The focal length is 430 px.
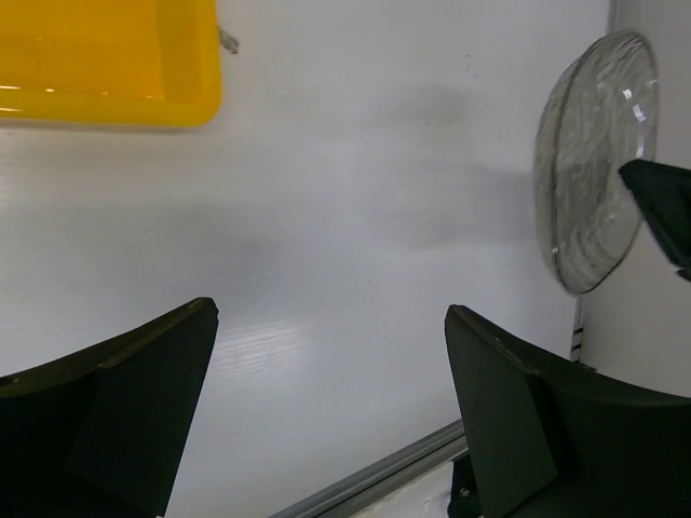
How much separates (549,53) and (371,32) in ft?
0.91

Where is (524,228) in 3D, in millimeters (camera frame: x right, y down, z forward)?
(225, -44, 532)

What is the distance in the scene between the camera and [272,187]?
0.32 meters

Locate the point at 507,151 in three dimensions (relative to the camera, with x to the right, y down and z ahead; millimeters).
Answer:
(187, -128, 486)

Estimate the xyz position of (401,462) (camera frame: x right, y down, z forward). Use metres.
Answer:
(0.061, 0.218, 0.461)

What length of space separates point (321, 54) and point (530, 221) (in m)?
0.35

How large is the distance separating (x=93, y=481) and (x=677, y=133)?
0.77 metres

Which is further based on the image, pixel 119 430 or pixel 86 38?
pixel 86 38

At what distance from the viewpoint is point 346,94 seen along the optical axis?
343mm

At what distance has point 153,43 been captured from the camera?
0.25 meters

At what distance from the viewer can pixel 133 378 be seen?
9.4 centimetres

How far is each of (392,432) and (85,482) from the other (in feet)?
1.32

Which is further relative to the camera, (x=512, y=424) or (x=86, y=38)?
(x=86, y=38)

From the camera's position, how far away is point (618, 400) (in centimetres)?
6.3

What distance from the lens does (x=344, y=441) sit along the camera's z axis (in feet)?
1.33

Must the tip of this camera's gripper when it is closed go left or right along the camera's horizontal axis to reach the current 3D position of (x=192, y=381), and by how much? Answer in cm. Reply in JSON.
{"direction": "left", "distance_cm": 4.1}

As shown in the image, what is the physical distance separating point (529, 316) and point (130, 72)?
53.5cm

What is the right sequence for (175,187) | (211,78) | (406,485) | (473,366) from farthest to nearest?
(406,485) > (175,187) > (211,78) > (473,366)

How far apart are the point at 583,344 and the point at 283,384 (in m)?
0.61

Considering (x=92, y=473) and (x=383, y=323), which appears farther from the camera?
(x=383, y=323)

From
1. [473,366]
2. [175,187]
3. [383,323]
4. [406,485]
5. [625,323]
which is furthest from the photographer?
[625,323]

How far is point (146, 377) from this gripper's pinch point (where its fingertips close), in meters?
0.07

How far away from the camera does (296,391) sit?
0.36 m

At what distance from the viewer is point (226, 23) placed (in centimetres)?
27.8

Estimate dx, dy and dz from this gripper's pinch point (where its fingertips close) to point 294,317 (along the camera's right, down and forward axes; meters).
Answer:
(-0.036, 0.028, 0.198)

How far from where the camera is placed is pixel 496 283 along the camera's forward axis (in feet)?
1.69

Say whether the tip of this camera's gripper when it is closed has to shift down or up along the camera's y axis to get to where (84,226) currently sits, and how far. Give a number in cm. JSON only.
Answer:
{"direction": "up", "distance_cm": 3.8}
